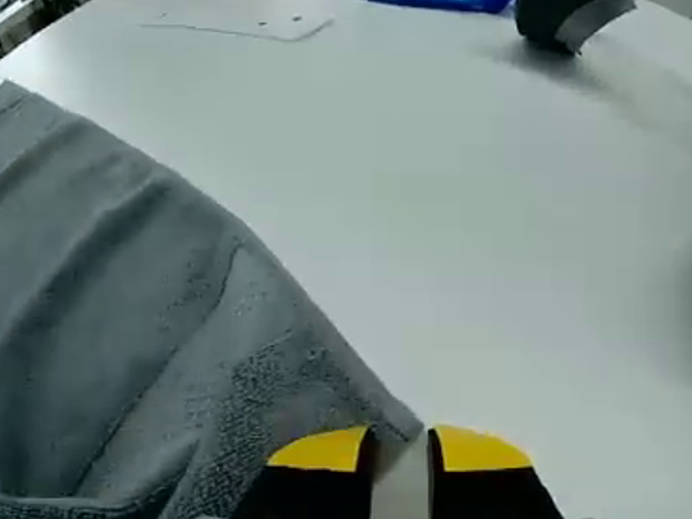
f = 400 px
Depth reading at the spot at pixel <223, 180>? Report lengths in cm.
20.3
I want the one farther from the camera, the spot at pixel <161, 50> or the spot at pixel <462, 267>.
spot at pixel <161, 50>
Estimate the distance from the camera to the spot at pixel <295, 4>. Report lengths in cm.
36.6
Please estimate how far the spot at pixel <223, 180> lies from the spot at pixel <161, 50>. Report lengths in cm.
24.1
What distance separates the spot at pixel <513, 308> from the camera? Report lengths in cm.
14.9
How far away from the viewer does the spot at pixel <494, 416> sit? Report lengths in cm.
12.5
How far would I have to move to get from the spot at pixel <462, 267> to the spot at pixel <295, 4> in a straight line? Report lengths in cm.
36.2
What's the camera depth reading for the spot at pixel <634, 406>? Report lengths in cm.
11.8
